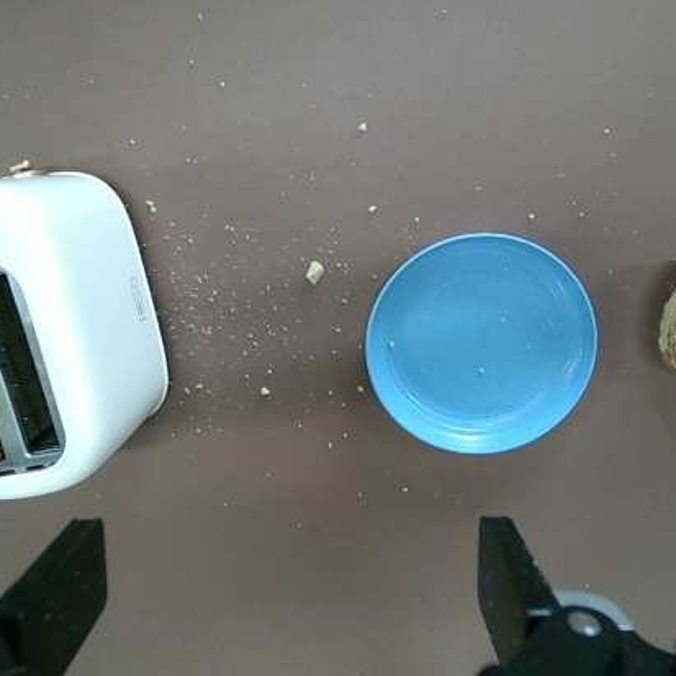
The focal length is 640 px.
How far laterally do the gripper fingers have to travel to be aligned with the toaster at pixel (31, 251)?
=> My estimate is 0.187 m left.
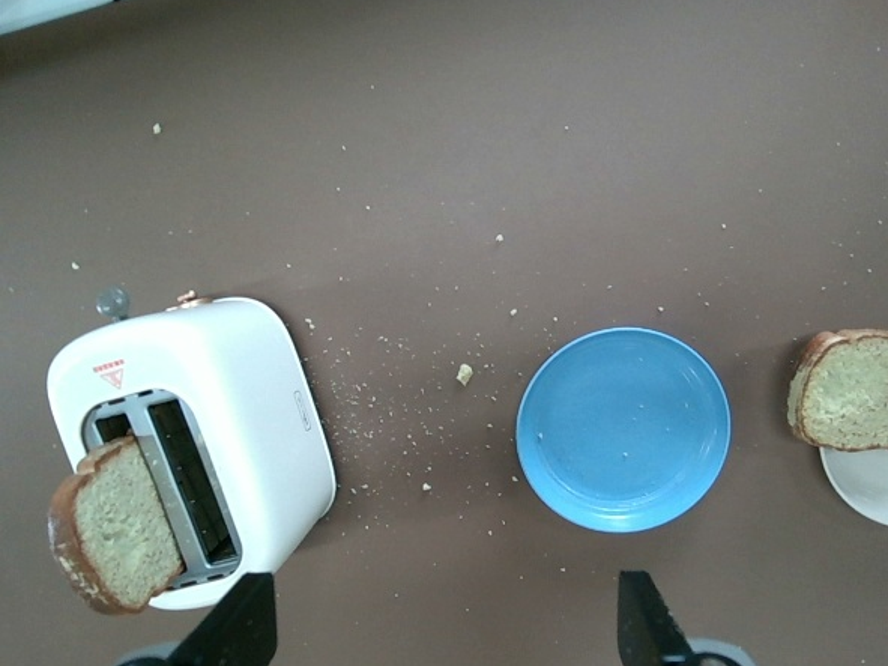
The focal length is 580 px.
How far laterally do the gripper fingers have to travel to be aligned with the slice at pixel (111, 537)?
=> My estimate is 0.233 m left.
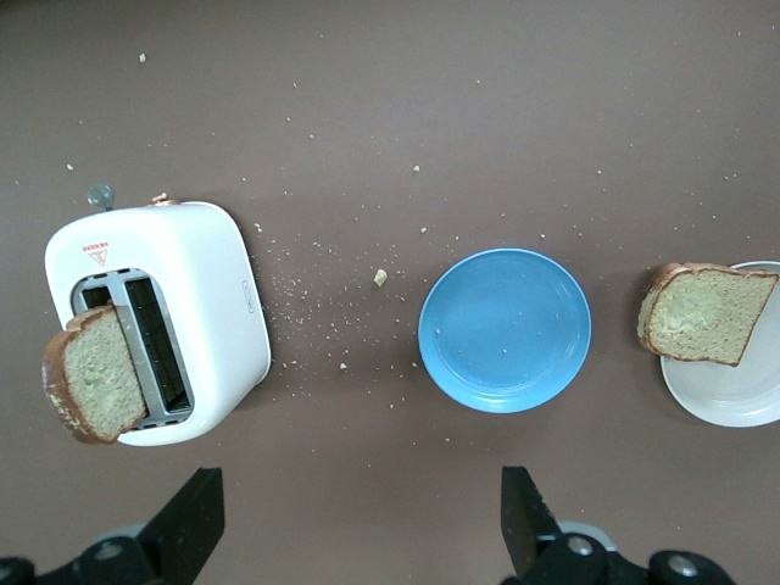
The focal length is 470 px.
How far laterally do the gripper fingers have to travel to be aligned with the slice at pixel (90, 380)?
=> My estimate is 0.237 m left.
